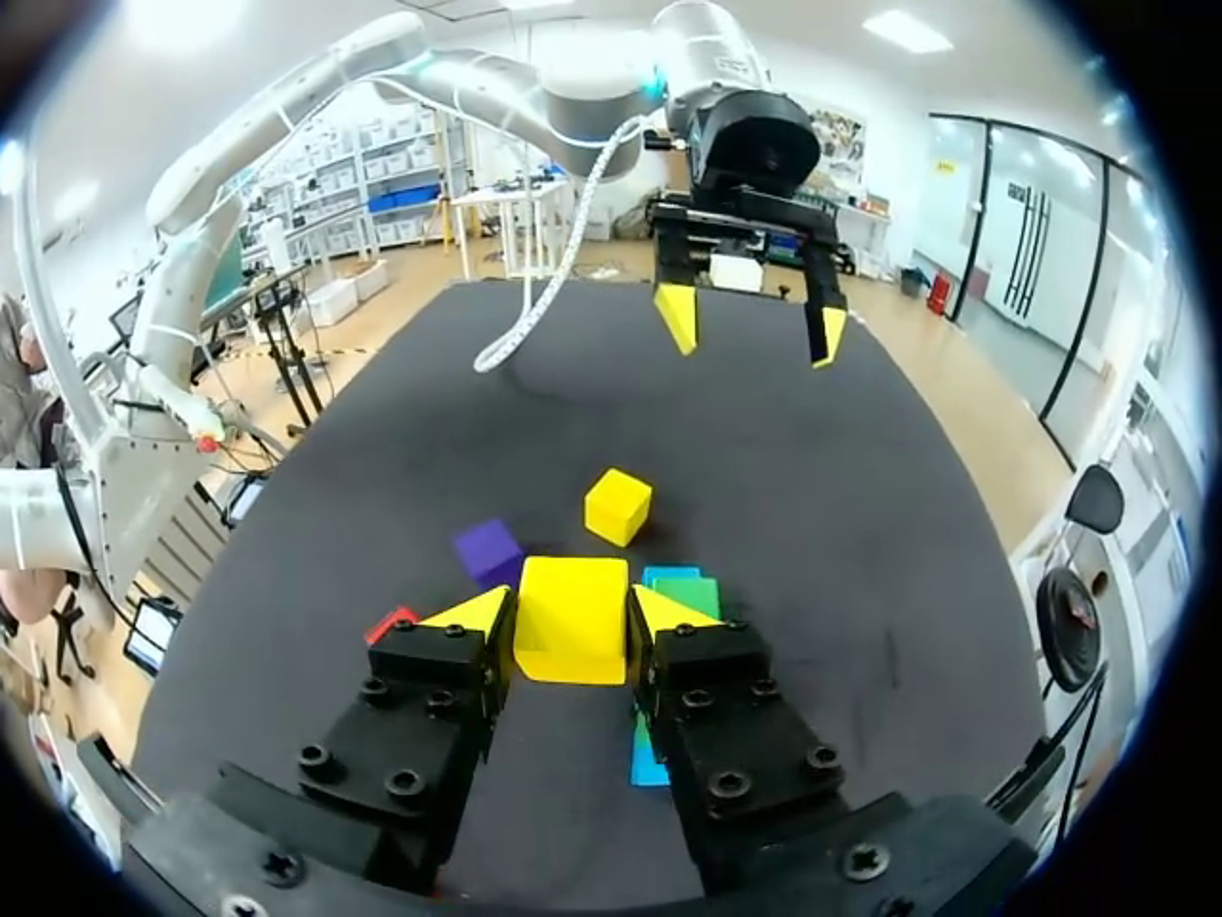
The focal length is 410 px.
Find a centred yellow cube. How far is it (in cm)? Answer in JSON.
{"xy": [617, 501], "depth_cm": 23.6}
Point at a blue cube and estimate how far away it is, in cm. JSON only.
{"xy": [489, 553], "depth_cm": 20.9}
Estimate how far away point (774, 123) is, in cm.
14.8
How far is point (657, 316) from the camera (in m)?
0.489
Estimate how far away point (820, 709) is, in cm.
15.5
